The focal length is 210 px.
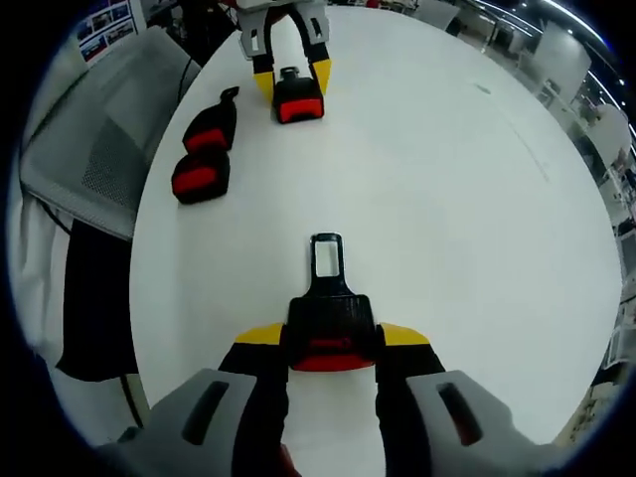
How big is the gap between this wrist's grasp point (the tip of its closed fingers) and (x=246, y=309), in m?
0.06

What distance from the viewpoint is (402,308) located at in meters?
0.14

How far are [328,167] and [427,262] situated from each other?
4.65 inches

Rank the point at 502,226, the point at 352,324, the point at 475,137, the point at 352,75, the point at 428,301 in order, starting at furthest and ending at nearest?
the point at 352,75 > the point at 475,137 > the point at 502,226 > the point at 428,301 > the point at 352,324

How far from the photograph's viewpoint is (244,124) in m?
0.21

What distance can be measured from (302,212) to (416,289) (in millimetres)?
106

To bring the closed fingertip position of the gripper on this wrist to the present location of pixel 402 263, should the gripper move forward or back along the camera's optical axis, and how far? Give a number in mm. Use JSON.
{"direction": "forward", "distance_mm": 24}

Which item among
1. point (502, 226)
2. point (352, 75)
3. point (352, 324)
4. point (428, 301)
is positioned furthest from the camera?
point (352, 75)

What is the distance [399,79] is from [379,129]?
0.620 feet

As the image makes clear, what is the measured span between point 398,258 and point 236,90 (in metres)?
0.32

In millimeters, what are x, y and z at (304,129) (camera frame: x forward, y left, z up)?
(204, 21, 118)

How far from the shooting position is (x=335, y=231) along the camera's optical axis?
159mm

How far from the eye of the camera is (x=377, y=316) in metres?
0.14

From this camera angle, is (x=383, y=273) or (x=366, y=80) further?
(x=366, y=80)

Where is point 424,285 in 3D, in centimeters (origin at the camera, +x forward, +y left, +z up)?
(14.3, -7.6, -3.5)

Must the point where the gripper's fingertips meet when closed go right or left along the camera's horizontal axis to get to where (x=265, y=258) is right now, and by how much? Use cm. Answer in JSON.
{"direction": "left", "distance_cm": 4.6}

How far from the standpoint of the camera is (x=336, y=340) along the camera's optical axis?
104 millimetres

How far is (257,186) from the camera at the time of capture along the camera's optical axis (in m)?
0.17

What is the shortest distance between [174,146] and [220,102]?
97mm

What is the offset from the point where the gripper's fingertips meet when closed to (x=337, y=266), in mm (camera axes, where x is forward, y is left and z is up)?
(19, -5, 43)

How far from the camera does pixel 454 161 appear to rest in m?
0.20

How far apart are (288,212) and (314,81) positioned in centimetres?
16.3

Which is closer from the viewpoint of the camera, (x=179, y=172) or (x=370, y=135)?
(x=179, y=172)

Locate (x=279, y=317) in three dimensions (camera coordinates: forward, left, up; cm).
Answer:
(13.4, 3.0, -5.3)

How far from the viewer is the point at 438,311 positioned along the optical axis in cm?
13.5

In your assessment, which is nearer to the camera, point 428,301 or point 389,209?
point 428,301

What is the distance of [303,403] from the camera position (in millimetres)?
110
